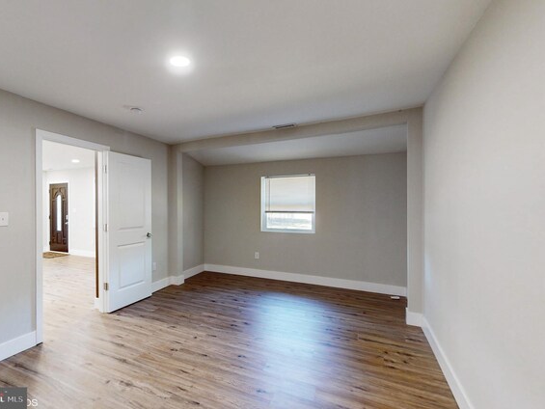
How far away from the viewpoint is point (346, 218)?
4.36 metres

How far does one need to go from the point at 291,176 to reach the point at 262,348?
9.96ft

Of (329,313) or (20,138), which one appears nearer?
(20,138)

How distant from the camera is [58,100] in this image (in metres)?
2.56

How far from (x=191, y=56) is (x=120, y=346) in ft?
8.93

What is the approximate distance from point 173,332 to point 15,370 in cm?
126

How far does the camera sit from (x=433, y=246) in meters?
2.47

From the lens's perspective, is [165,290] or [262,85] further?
[165,290]

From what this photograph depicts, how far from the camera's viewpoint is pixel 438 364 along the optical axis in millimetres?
2244

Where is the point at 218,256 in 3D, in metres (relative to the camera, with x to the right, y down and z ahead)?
(-1.13, 1.08, 5.36)

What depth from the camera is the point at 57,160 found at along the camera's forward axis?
6.25 metres

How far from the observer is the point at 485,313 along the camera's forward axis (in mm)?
1447

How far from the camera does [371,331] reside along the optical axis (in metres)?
2.85

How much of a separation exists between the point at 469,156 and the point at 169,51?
2.12 m

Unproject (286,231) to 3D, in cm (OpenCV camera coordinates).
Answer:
(27, 52, 484)

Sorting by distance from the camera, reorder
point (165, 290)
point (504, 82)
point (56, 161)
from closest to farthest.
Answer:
point (504, 82), point (165, 290), point (56, 161)

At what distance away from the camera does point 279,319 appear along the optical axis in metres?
3.14

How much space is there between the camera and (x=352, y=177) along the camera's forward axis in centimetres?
432

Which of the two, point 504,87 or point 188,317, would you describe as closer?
point 504,87

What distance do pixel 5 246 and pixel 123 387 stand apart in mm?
1713

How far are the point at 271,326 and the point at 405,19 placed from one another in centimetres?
297

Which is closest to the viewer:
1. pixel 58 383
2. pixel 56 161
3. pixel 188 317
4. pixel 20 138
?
pixel 58 383

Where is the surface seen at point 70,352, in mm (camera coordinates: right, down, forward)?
(-1912, 1405, 2423)
